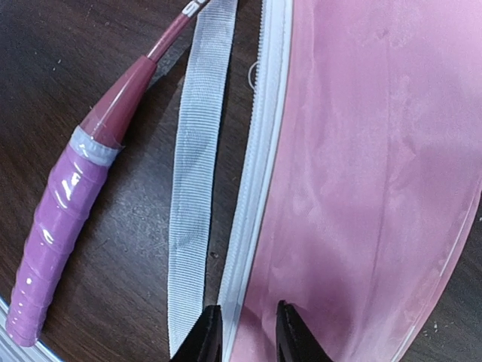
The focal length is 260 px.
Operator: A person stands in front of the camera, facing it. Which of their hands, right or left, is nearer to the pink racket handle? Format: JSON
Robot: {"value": "right"}
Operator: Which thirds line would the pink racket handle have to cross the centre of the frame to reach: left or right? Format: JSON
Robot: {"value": "right"}
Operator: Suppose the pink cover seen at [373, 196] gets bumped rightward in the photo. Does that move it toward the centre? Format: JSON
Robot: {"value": "no"}
